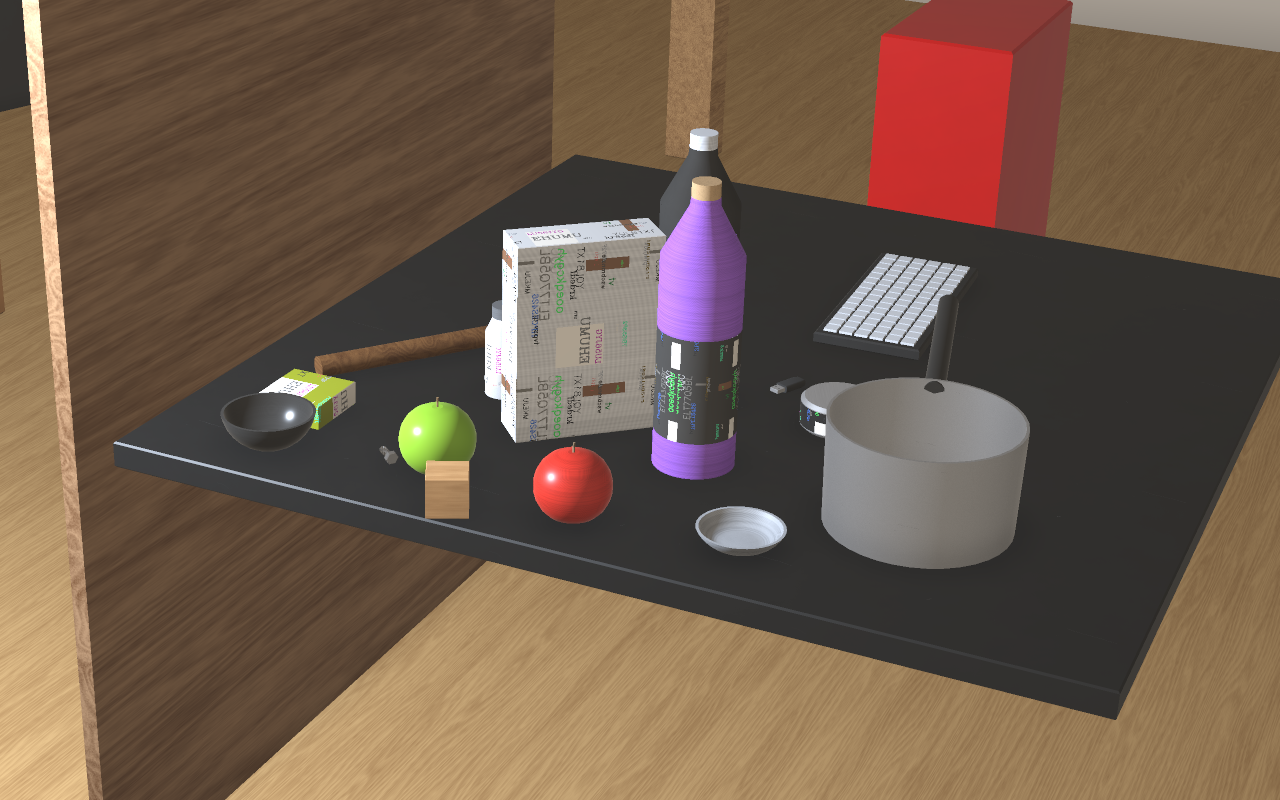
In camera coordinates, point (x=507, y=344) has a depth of 2.3 m.
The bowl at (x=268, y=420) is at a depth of 2.3 m.
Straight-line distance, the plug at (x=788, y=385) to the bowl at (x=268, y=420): 0.6 m.
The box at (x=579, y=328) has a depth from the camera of 2.3 m.
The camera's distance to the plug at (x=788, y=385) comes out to 2.5 m.
